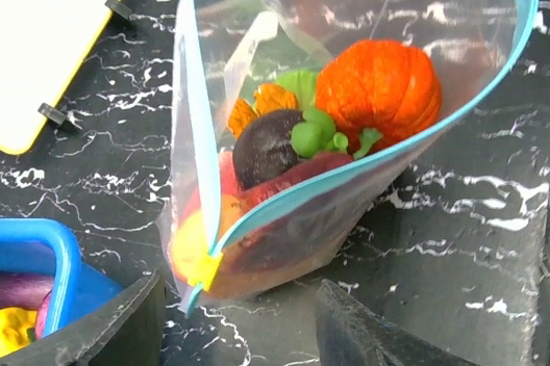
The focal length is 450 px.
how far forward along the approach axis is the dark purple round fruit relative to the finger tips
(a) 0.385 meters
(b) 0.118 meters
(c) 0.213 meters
(b) 0.118 meters
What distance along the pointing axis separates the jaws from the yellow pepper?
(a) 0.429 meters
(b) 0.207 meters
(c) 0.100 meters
(c) 0.100 meters
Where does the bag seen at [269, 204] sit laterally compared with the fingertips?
0.010 meters to the right
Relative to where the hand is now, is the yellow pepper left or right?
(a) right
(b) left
(b) left
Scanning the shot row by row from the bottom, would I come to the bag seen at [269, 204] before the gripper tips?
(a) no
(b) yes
(a) no
